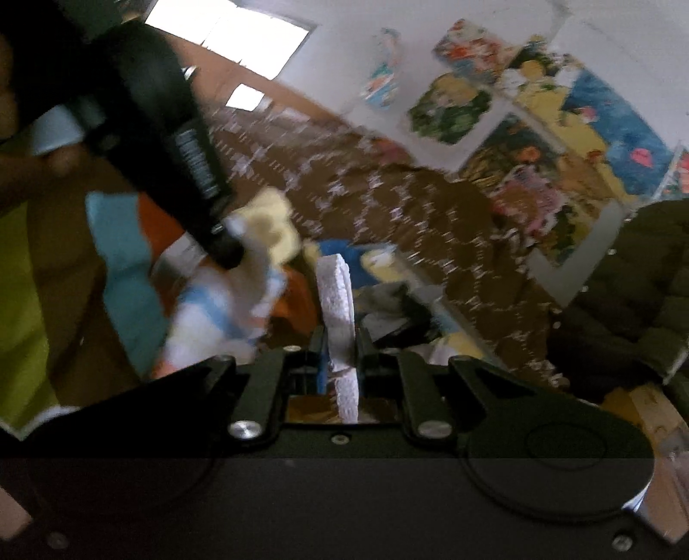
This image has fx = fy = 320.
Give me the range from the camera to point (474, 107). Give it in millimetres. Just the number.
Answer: 1085
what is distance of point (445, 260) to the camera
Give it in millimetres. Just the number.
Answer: 643
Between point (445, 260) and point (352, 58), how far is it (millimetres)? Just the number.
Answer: 1190
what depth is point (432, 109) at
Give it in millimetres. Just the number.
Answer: 1166
